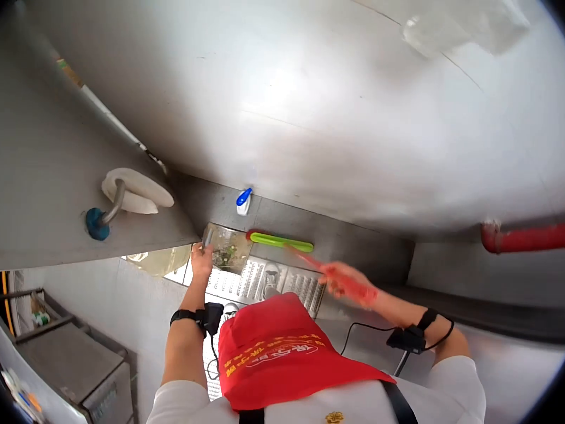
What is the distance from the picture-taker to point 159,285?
1.151 metres

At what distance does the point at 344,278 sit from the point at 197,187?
1.113m

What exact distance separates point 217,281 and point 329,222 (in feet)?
2.724

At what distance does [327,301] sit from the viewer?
130.8cm

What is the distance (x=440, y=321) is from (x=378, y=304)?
0.144 meters

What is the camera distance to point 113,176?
34.4 centimetres

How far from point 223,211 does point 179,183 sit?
37.5cm

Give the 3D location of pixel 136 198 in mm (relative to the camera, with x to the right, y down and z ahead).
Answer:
(-332, -26, 412)

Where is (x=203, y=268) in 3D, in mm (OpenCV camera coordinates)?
(-190, 139, 488)

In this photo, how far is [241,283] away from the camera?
1.251 metres

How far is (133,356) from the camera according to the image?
3.635ft

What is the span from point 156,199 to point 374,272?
4.828ft

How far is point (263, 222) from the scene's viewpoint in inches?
50.81

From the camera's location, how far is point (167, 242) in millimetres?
630

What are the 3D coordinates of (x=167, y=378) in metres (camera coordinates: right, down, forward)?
(-0.172, 0.263, 0.225)

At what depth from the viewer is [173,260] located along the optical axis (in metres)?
0.912

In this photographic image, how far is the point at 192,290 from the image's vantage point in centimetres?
42.0
